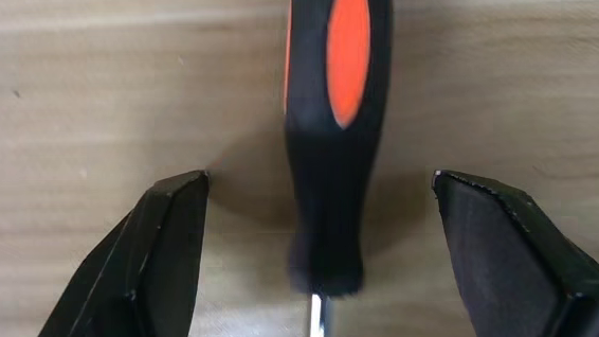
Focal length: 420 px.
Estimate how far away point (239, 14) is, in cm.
11.0
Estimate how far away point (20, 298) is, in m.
0.111
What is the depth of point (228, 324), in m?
0.108
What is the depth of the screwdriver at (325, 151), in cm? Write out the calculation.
Actual size ≈ 2.0 cm
Endpoints: (287, 149), (374, 155)
Size in pixels = √((374 − 287)² + (155 − 149)²) = 87 px
Distance from the camera = focal length × actual size ÷ size in pixels = 420 × 2.0 ÷ 87 = 9.7 cm
